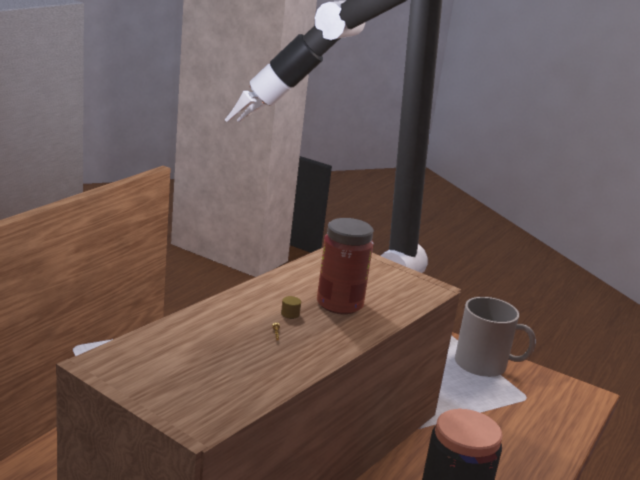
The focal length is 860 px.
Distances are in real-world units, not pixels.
How far would I have to move to get from the spot at pixel (214, 124) to the spot at pixel (293, 157) in a straight line?
Answer:
about 0.34m
Can you tell me which is farther away, the spot at pixel (113, 379) or the mug at (489, 338)?
Answer:
the mug at (489, 338)
From where this photo was taken, how far away is the spot at pixel (523, 133)?
Answer:
about 4.32m
Using depth, how far is the cylinder at (291, 307) from the jar at (463, 447)?
Answer:
about 0.27m
Checking: how far is the spot at pixel (214, 124) from my camera right now?
Answer:
about 3.41m
What distance is the cylinder at (291, 307) from the camera at?
Answer:
about 1.09m
